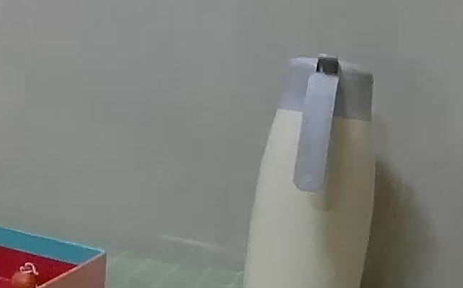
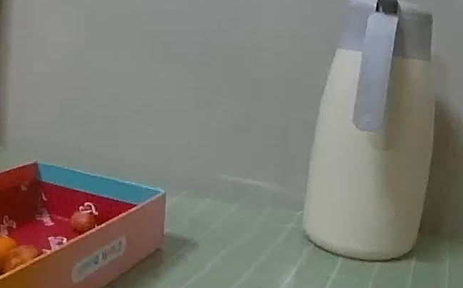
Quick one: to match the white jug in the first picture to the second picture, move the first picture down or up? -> Up
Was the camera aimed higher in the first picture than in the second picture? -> Yes
